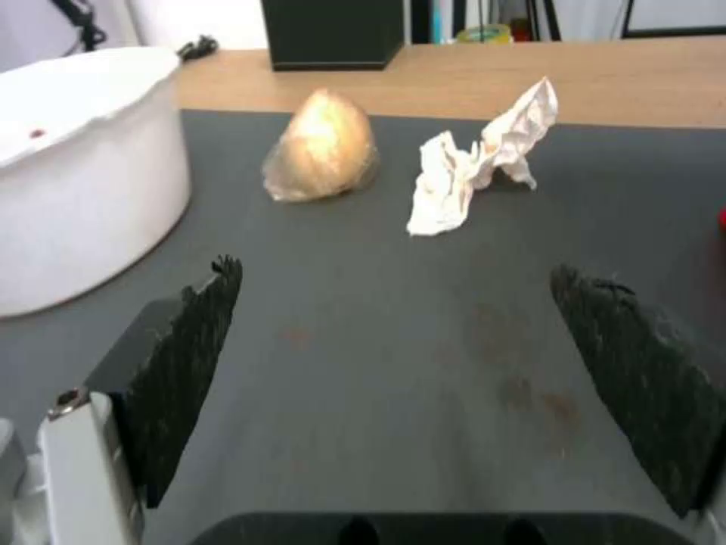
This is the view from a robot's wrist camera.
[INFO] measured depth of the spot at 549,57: 0.517 m.
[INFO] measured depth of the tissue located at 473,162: 0.288 m.
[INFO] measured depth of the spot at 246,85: 0.583 m.
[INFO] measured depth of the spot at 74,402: 0.067 m.
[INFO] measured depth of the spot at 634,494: 0.154 m.
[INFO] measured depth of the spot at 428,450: 0.177 m.
